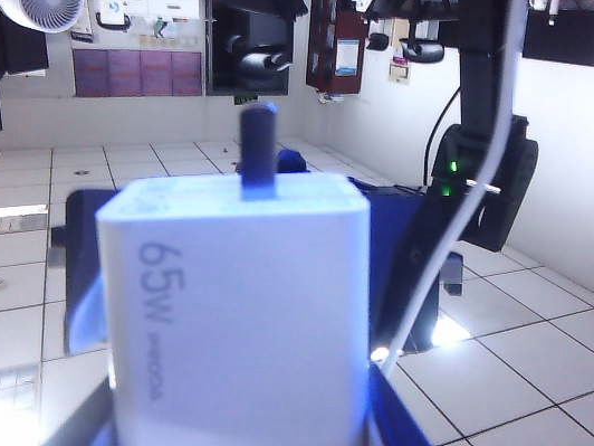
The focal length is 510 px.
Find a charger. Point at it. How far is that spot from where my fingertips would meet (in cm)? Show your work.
Where the fingertips would meet: at (249, 374), depth ≈ 9.6 cm
Charger: at (233, 301), depth ≈ 7.8 cm
Ahead = object depth - fingertip depth = 7.8 - 9.6 = -1.8 cm
Right of the fingertips ≈ -0.1 cm
Down from the fingertips ≈ -1.8 cm
Straight-line distance = sqrt(ahead^2 + right^2 + down^2) = sqrt((-1.8)^2 + (-0.1)^2 + (-1.8)^2) = 2.5 cm
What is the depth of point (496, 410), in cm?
256.9
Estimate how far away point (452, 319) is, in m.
3.248
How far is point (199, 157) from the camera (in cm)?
583.8
